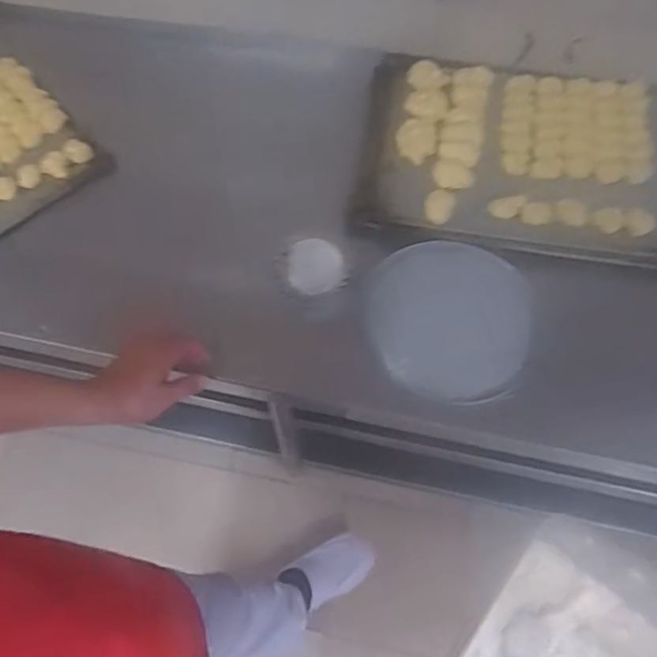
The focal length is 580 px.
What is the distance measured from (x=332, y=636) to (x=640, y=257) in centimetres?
98.8

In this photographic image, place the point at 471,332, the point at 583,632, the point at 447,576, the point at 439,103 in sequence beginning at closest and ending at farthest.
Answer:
the point at 583,632 → the point at 471,332 → the point at 439,103 → the point at 447,576

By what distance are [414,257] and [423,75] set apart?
33.0 centimetres

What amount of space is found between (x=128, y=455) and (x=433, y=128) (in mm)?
1078

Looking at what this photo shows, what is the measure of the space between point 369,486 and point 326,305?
0.758 metres

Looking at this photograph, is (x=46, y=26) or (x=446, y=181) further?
(x=46, y=26)

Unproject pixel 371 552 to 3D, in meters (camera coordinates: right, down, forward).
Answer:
(0.092, 0.481, 1.320)

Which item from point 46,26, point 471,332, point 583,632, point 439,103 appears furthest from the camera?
point 46,26

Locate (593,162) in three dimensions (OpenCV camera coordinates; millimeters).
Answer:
(385, -243, 848)

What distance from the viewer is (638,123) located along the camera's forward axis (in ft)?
2.866

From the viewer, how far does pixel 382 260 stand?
792 mm

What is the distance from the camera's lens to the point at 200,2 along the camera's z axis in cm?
101.2

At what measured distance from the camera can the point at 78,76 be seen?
42.94 inches

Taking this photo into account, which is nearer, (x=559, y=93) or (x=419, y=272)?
(x=419, y=272)

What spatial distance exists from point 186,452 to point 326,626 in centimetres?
50.6

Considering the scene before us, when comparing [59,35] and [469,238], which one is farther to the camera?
[59,35]

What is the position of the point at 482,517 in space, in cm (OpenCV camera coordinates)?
(32.4, 39.5, 128.9)

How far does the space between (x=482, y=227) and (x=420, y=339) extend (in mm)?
185

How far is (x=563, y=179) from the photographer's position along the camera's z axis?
0.838 meters

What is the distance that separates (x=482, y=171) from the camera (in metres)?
0.835

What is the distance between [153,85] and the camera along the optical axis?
3.628ft

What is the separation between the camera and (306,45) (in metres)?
1.006

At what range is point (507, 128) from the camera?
874 mm
